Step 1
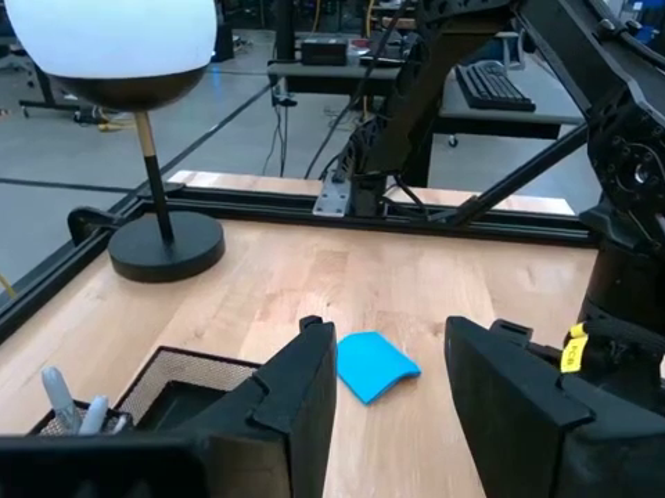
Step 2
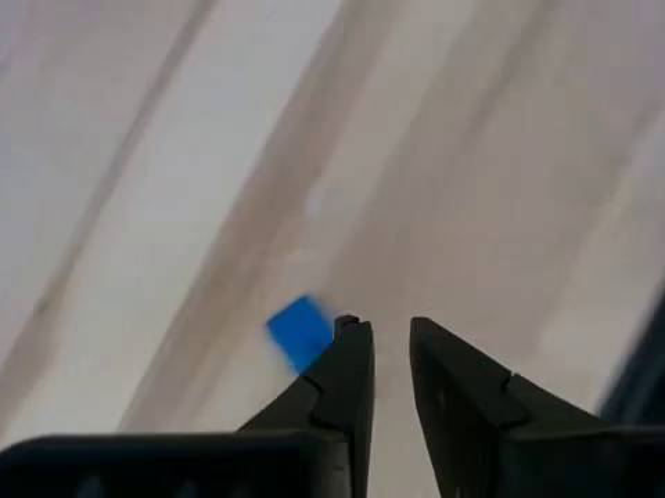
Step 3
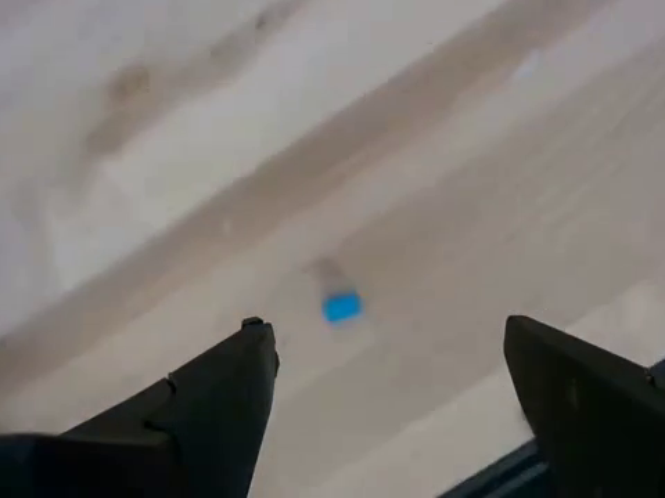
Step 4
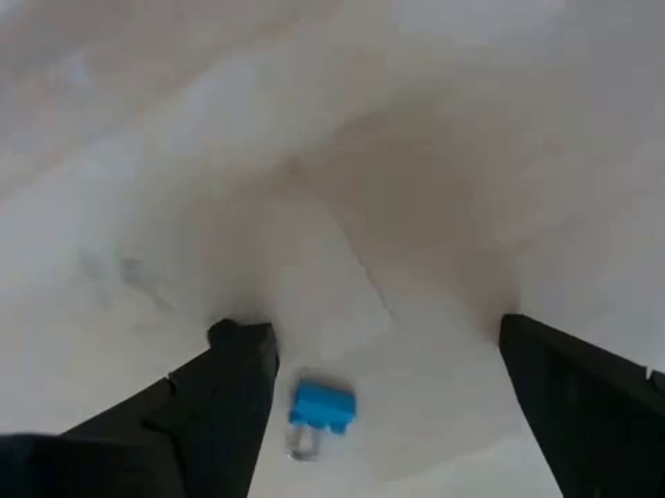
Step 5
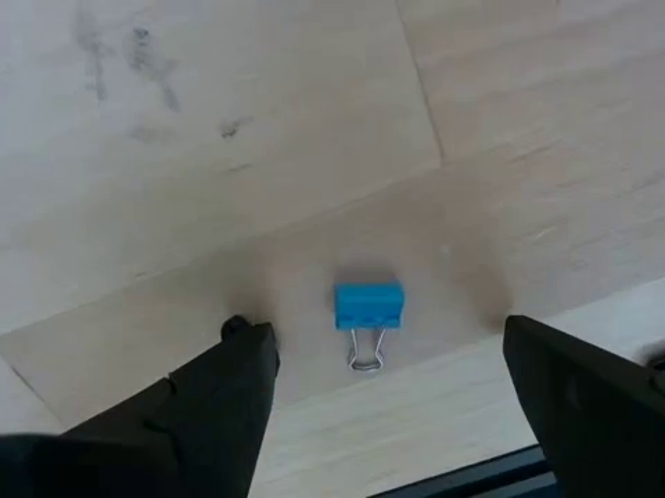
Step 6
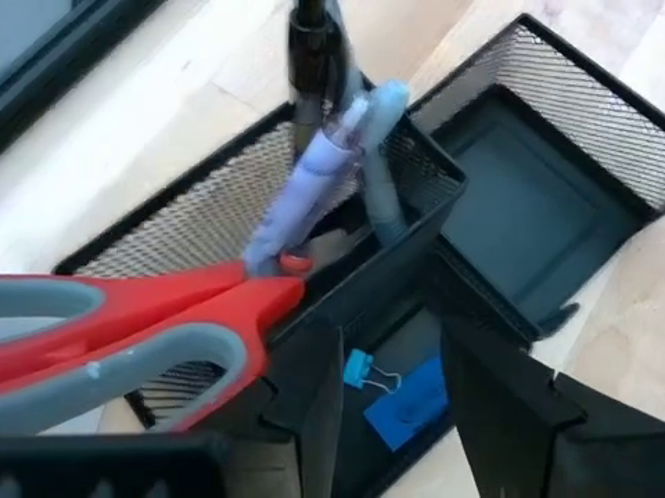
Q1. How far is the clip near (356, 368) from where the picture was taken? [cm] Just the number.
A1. 19.6

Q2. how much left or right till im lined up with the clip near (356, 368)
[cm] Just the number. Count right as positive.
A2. -0.6

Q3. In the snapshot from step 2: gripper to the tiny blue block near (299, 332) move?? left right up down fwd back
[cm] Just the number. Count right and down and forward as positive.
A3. [-2.9, 3.5, 5.9]

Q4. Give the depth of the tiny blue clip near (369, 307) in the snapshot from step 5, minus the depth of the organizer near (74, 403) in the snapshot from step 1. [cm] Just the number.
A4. -19.0

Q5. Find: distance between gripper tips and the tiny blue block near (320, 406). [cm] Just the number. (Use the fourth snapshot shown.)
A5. 2.5

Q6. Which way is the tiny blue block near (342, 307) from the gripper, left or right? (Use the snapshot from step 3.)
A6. left

